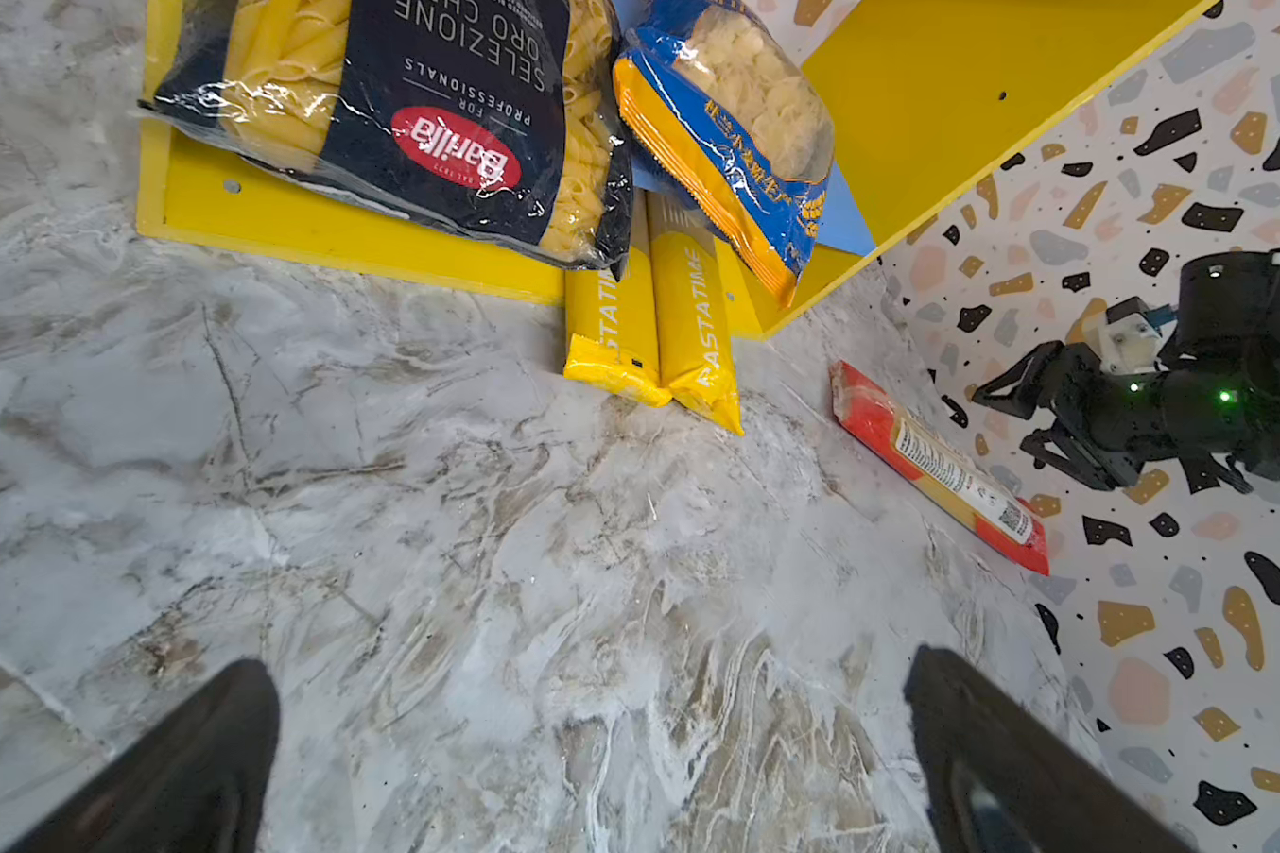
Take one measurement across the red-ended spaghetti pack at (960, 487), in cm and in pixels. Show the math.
Physical span ≈ 29.2 cm
Edge pixels: (832, 383), (1047, 559)
Apparent span = √((1047 - 832)² + (559 - 383)²) = 278 px
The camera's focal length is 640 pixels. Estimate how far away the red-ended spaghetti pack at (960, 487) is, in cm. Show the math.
Distance = focal length × physical span / apparent span = 640 × 29.2 / 278 = 67.2 cm
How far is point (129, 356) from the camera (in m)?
0.322
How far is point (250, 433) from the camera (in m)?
0.336
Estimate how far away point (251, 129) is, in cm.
23.1
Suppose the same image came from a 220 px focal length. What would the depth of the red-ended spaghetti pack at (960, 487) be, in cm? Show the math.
Distance = focal length × physical span / apparent span = 220 × 29.2 / 278 = 23.1 cm
